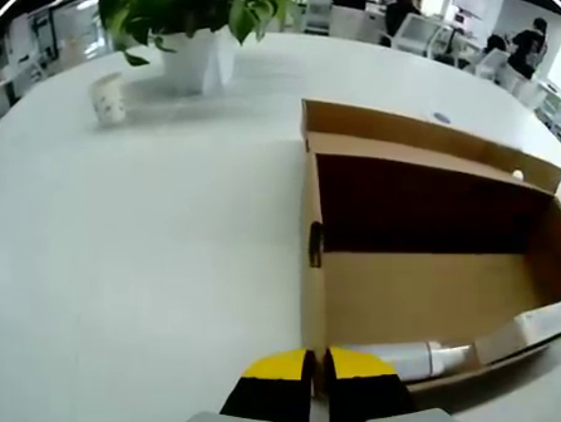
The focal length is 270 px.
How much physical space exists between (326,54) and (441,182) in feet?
2.068

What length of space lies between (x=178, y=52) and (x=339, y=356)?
0.480 meters

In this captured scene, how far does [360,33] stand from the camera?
228.1cm

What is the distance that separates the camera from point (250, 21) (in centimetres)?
30.5

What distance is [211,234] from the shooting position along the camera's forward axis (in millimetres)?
253

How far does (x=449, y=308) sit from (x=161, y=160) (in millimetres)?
372

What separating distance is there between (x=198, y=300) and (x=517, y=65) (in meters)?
3.864

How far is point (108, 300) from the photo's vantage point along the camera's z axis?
20.2 cm

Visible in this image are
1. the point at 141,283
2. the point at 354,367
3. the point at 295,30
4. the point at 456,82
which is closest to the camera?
the point at 354,367

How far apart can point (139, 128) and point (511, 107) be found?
1.117m

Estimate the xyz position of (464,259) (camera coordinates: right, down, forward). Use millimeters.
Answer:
(187, 47, 221)

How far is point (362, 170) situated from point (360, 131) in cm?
15.5

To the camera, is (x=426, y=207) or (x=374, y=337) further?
(x=426, y=207)

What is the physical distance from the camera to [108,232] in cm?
25.2

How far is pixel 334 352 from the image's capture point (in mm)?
96

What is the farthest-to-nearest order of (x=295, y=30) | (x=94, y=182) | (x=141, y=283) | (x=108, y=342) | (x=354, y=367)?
(x=295, y=30) → (x=94, y=182) → (x=141, y=283) → (x=108, y=342) → (x=354, y=367)

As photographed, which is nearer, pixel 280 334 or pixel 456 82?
pixel 280 334

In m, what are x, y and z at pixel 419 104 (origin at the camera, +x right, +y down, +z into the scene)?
(0.287, -0.235, 0.482)

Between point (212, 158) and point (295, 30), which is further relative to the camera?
point (295, 30)

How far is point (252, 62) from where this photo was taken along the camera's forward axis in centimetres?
58.0

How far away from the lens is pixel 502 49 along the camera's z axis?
1823 millimetres

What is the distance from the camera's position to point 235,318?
0.654 feet

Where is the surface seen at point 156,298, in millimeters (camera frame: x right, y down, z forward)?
(-112, 73, 208)
